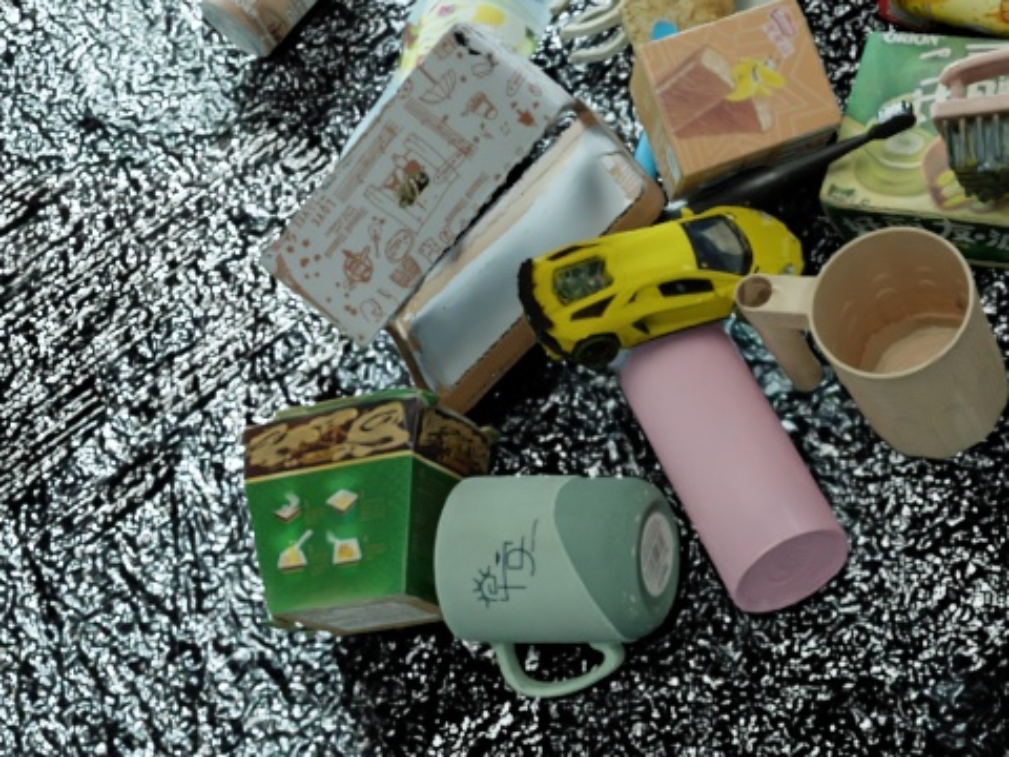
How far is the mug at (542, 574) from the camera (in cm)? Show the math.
Edge pixels: (434, 580), (680, 580)
Physical size ~ 12.6 cm
Size in pixels = 680 - 434 = 246 px
Focal length ~ 1930 px
Depth = focal length * physical size / size in pixels = 1930 * 12.6 / 246 = 98.9 cm
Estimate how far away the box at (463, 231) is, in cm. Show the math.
Edge pixels: (561, 87), (358, 341)
Physical size ~ 18.5 cm
Size in pixels = sqrt((561 - 358)**2 + (341 - 87)**2) = 325 px
Depth = focal length * physical size / size in pixels = 1930 * 18.5 / 325 = 109.9 cm
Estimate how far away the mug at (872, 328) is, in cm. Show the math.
Edge pixels: (863, 233), (946, 459)
Physical size ~ 12.3 cm
Size in pixels = sqrt((946 - 863)**2 + (459 - 233)**2) = 241 px
Depth = focal length * physical size / size in pixels = 1930 * 12.3 / 241 = 98.5 cm
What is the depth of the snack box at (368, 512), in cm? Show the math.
Edge pixels: (244, 464), (490, 464)
Physical size ~ 13.2 cm
Size in pixels = 490 - 244 = 246 px
Depth = focal length * physical size / size in pixels = 1930 * 13.2 / 246 = 103.6 cm
